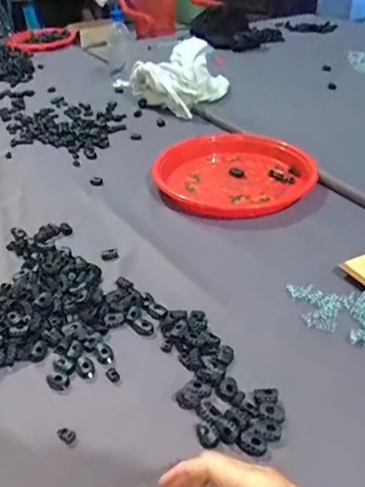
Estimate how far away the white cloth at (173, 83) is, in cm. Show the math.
Edge pixels: (132, 91), (210, 48)
Actual size ≈ 19.7 cm
Apparent size = √((210 − 132)² + (91 − 48)²) = 89 px
Focal length ≈ 480 px
Depth = focal length × actual size / apparent size = 480 × 19.7 / 89 = 106.2 cm
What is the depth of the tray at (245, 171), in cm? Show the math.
Edge pixels: (150, 175), (318, 175)
Actual size ≈ 26.0 cm
Apparent size = 318 − 150 = 168 px
Depth = focal length × actual size / apparent size = 480 × 26.0 / 168 = 74.3 cm
